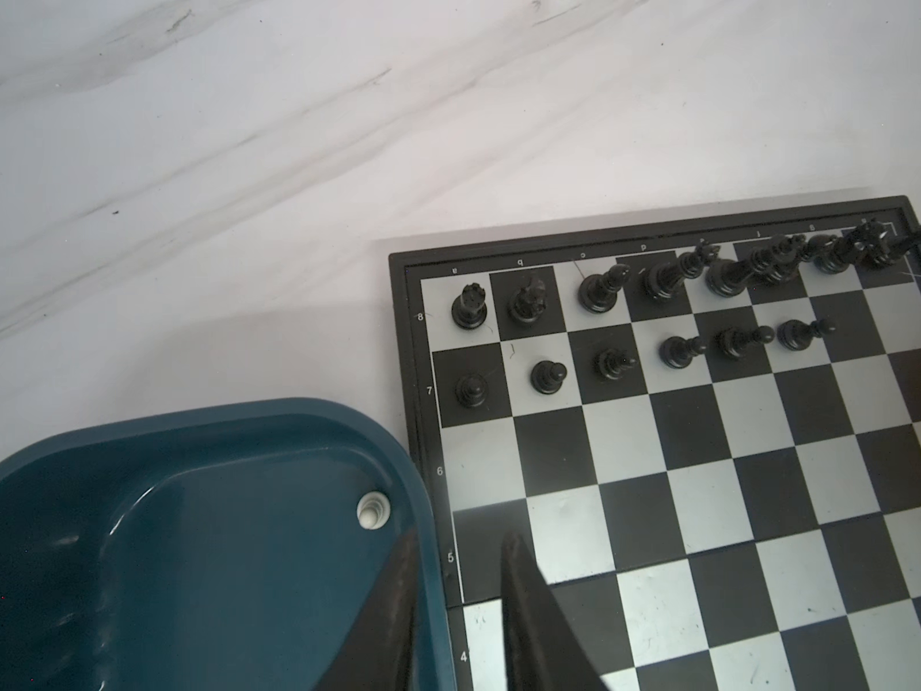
> How far apart are the jaw tips and the board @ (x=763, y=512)? Report lengths in centimetres.
18.0 cm
